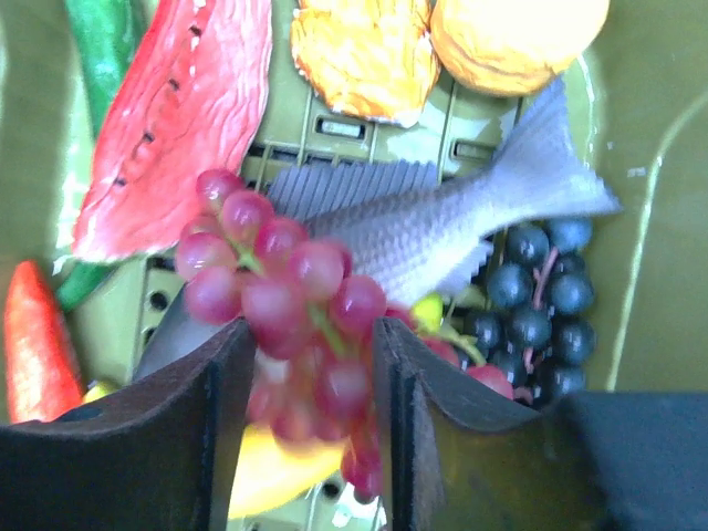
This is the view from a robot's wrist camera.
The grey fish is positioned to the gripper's right.
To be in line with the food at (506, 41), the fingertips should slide sixty-eight millimetres to the right.
